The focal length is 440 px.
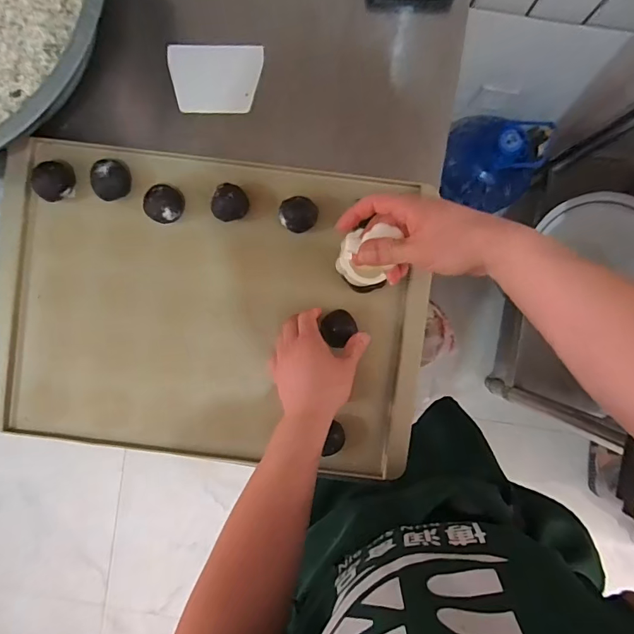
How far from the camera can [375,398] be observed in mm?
582

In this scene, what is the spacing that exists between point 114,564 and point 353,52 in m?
1.58

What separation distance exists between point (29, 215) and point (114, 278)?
0.476 feet

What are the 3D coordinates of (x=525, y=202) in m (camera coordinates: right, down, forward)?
(0.590, -0.322, 1.263)

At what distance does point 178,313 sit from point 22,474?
1.11 meters

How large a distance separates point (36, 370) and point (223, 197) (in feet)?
1.11

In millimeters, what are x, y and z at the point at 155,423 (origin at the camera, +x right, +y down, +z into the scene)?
(-217, 143, 579)

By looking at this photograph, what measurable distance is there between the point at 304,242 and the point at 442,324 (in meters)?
0.69

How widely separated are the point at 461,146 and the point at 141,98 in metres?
0.69

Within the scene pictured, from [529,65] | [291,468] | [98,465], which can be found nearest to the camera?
[291,468]

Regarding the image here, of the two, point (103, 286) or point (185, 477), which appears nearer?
point (103, 286)

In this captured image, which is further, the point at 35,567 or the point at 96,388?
the point at 35,567

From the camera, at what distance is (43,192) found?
0.57 metres

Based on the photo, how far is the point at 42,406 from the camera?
57.7 cm

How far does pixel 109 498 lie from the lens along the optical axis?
1.36 m

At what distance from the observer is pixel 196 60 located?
585 millimetres

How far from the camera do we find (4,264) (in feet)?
1.91

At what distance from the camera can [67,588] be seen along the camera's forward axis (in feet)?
4.67

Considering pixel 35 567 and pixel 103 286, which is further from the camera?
pixel 35 567

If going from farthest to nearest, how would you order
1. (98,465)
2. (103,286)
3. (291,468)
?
(98,465), (103,286), (291,468)

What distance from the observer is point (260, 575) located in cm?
34.8

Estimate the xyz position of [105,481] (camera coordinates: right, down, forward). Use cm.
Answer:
(-65.8, 51.5, 133.8)

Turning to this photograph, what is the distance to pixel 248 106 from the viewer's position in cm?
59.5
